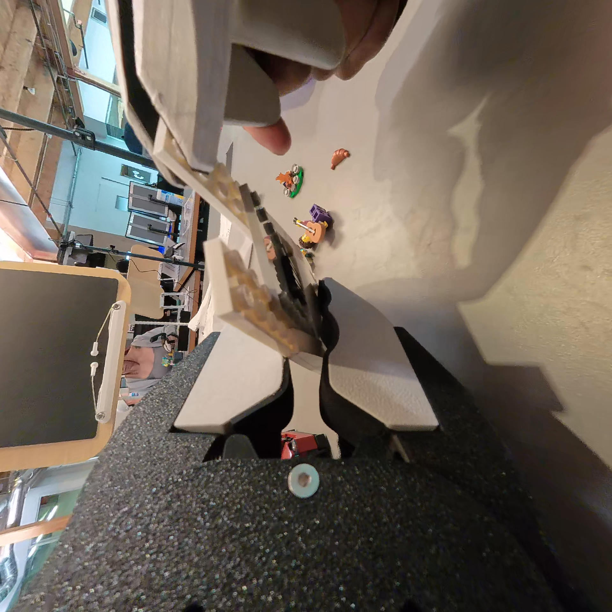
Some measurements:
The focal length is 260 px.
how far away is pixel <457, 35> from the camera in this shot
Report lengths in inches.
5.3 inches
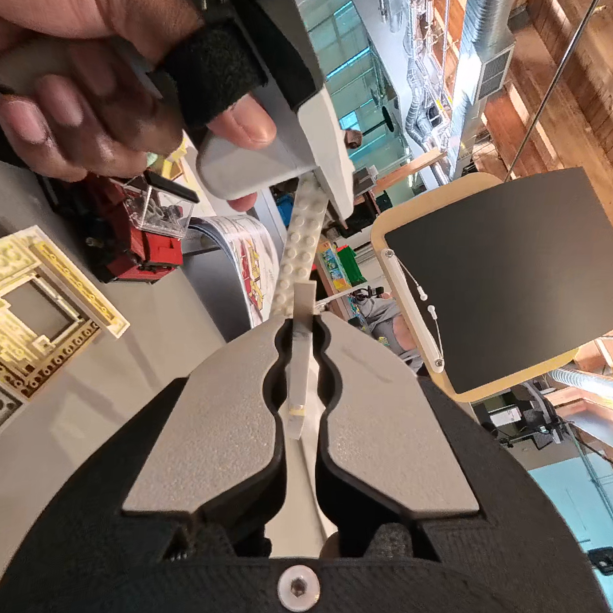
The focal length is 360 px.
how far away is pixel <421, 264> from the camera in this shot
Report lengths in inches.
23.1 inches
